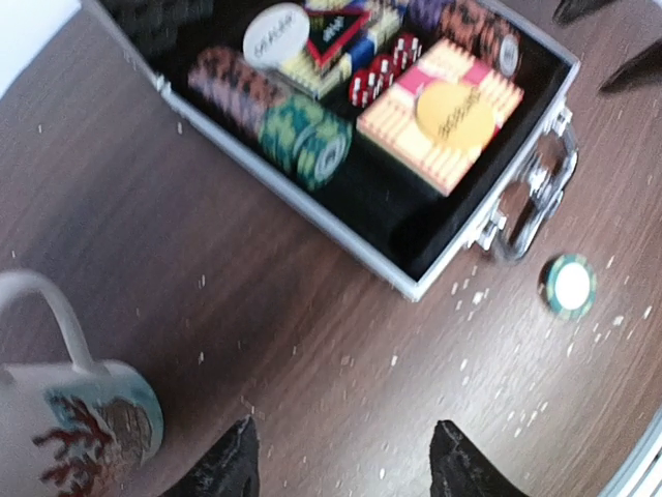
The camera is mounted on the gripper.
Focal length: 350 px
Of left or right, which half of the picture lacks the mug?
right
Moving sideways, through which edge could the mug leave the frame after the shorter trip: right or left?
left
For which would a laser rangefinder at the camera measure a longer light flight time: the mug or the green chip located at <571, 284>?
the green chip
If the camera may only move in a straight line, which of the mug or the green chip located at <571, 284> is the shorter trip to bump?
the mug
